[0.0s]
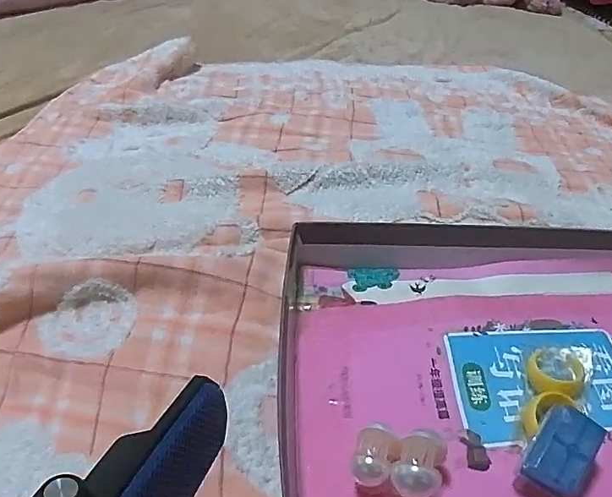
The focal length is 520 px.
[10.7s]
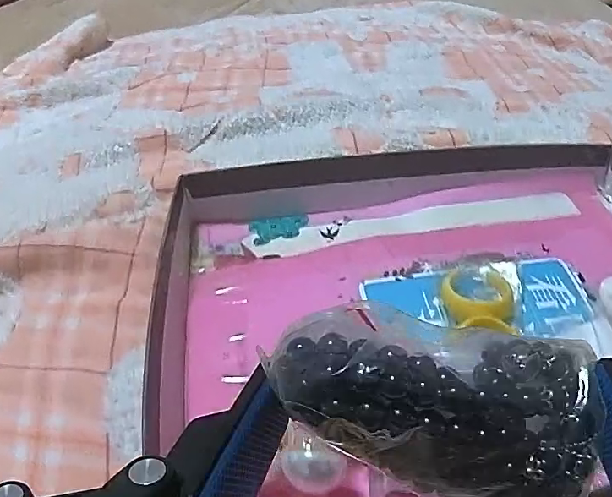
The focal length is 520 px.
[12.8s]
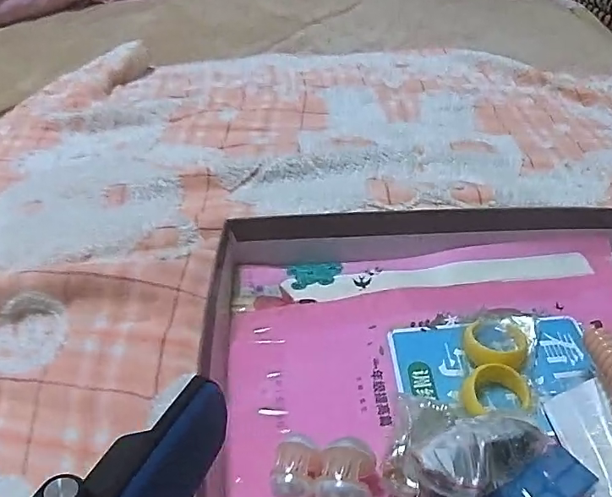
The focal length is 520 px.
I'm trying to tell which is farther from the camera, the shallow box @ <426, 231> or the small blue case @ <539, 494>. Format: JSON {"value": "shallow box"}
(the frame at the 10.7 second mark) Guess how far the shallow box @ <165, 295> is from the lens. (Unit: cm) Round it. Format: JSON {"value_cm": 25}
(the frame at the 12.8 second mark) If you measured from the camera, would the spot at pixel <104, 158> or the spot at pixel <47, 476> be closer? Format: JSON {"value": "spot at pixel <47, 476>"}
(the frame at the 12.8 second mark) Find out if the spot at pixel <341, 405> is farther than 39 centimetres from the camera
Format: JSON {"value": false}
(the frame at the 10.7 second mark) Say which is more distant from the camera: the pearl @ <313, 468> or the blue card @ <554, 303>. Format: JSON {"value": "blue card"}
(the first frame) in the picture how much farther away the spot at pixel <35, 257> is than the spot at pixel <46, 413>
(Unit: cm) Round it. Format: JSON {"value_cm": 11}
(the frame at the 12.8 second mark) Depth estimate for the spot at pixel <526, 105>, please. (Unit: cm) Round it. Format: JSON {"value_cm": 60}
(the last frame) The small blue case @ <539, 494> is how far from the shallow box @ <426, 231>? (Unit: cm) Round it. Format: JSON {"value_cm": 20}
